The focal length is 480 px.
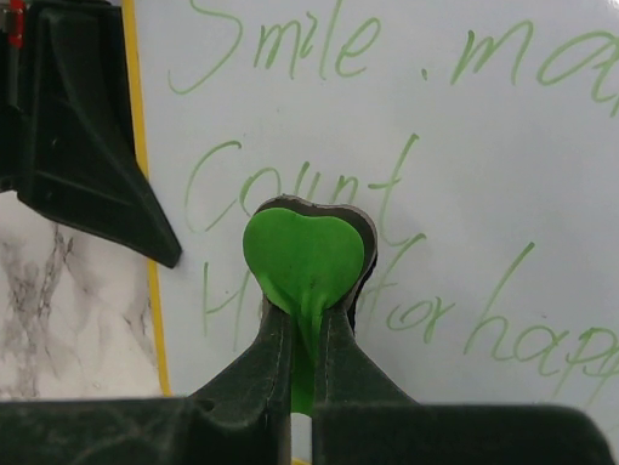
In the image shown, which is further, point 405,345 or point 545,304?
point 405,345

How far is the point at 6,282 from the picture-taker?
0.412 m

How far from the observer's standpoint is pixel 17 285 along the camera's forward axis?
40.8 centimetres

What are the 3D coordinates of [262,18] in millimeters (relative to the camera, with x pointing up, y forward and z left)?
(83, 189, 18)

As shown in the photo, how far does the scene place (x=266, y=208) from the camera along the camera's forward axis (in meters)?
0.132

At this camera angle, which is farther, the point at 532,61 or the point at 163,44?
the point at 163,44

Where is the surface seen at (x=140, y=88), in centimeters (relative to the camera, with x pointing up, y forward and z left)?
(6.6, 22.3, 7.7)

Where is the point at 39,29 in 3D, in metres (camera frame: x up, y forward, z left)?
(0.085, 0.208, 0.113)

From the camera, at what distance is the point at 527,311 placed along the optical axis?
175 millimetres

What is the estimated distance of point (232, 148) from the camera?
21.2 cm

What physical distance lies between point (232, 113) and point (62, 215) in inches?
4.38

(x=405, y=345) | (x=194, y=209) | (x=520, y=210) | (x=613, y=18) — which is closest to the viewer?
(x=613, y=18)

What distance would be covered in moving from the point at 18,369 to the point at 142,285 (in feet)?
0.370

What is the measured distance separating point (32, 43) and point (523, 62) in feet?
0.657

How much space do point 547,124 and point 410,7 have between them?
6.2 centimetres

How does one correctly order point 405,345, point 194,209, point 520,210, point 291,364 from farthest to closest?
point 194,209, point 405,345, point 520,210, point 291,364

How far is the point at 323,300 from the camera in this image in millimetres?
131

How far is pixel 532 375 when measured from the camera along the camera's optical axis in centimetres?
18.1

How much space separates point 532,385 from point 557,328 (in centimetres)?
2.7

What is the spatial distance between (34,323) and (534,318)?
0.374 metres

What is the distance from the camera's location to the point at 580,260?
6.38 inches

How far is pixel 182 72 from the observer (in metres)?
0.211

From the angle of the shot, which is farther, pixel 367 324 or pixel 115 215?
pixel 115 215
